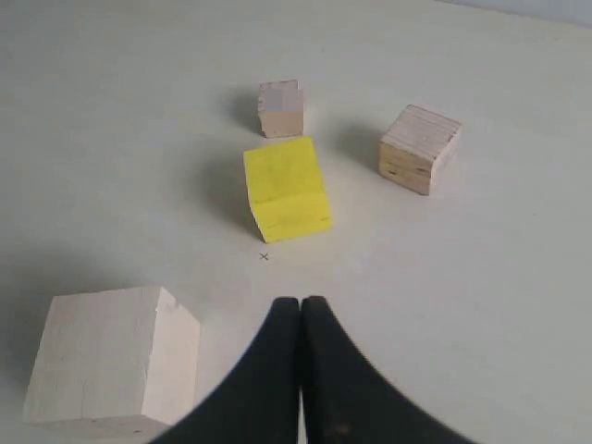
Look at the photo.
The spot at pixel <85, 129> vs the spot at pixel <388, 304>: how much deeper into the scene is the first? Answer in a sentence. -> Relative to the spot at pixel <388, 304>, the spot at pixel <85, 129> is further back by 0.172 metres.
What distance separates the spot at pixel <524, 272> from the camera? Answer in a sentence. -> Seen from the camera, the spot at pixel <524, 272> lies at a depth of 0.353 metres.
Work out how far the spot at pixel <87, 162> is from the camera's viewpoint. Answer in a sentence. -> The distance from the camera to the spot at pixel <87, 162> is 0.497 metres.
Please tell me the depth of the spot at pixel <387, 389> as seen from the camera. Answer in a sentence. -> In camera coordinates, the spot at pixel <387, 389> has a depth of 0.075 metres.
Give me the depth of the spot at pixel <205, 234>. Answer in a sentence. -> The z-distance from the camera to the spot at pixel <205, 234> is 0.421 metres.
